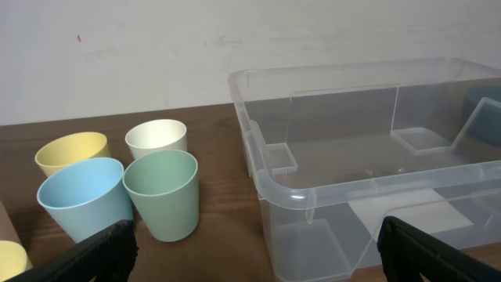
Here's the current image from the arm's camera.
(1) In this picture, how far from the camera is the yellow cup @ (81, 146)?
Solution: approximately 0.336 m
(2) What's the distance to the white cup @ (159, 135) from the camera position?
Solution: approximately 0.365 m
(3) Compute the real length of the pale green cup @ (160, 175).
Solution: approximately 0.101 m
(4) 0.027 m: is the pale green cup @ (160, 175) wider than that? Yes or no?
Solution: yes
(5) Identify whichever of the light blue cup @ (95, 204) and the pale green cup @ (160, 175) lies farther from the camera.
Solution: the pale green cup
